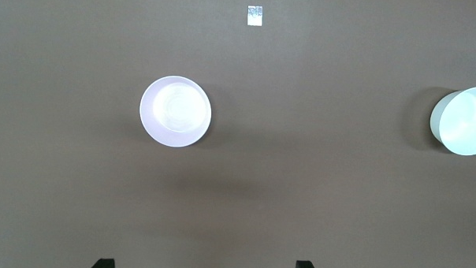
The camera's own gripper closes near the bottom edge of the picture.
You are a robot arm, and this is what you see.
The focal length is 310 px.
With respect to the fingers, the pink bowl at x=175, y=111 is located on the left.
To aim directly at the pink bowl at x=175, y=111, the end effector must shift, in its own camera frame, up.
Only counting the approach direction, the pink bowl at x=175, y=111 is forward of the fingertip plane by 402 millimeters.
